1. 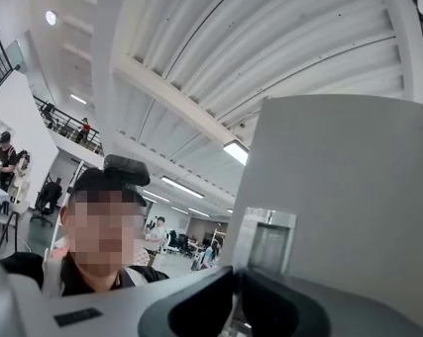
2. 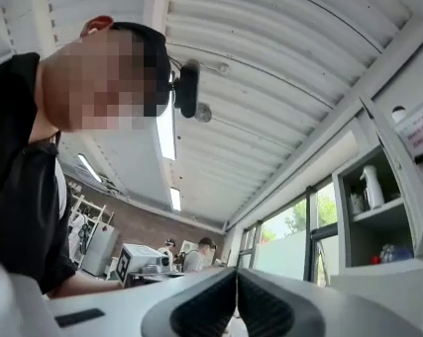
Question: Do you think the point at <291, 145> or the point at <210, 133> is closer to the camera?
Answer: the point at <291, 145>

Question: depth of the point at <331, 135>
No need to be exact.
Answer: 1.3 m

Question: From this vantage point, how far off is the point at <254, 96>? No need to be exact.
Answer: 1.5 m

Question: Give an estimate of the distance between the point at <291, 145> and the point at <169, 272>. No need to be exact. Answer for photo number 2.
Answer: 2.0 m

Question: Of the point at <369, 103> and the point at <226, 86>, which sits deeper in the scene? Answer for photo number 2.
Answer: the point at <226, 86>

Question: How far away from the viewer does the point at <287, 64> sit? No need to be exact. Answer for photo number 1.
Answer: 1.0 m

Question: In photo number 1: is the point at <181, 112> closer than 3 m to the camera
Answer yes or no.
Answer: yes

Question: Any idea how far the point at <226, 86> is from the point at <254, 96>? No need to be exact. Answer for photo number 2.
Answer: 0.3 m

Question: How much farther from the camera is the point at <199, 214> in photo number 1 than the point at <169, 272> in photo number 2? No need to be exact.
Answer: 4.2 m

